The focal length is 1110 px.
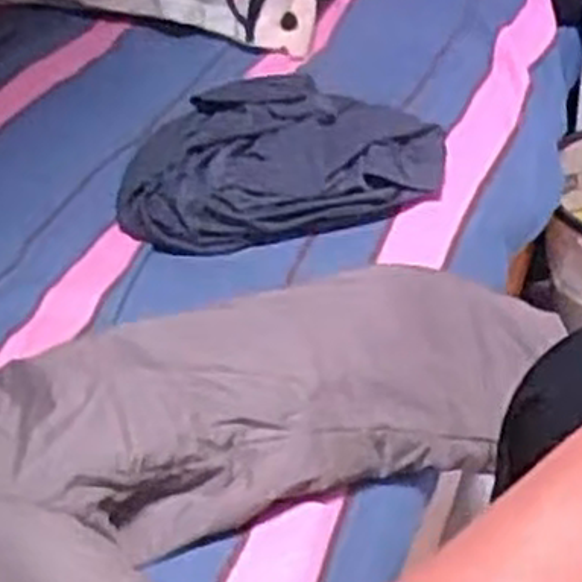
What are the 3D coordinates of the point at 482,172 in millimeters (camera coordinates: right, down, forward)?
(160, -99, 918)

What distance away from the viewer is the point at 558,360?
0.516 m

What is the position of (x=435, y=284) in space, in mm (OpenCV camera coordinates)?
(103, -4, 792)

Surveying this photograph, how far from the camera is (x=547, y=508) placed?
0.367 metres

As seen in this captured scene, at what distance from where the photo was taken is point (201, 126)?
93.5 cm

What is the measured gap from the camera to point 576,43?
1209mm

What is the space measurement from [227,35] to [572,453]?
848 millimetres

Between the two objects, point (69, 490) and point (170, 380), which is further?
point (170, 380)

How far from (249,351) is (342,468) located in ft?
0.306

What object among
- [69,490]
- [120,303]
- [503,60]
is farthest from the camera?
[503,60]

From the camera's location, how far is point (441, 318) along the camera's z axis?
30.80 inches

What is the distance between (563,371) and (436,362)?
24.7 cm

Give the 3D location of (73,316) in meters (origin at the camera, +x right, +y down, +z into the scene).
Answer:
(-0.157, 0.018, 0.810)

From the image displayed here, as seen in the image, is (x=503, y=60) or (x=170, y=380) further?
(x=503, y=60)

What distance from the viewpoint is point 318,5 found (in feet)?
3.801

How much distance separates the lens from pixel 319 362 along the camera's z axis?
69.6 centimetres

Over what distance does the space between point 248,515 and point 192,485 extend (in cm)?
3.6

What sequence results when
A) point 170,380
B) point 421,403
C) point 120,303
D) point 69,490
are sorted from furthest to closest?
point 120,303
point 421,403
point 170,380
point 69,490

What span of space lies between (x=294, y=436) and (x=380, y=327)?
130 mm

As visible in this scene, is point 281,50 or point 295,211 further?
point 281,50

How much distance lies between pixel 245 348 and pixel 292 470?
0.293 ft

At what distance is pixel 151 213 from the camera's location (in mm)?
869

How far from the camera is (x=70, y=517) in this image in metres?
0.590
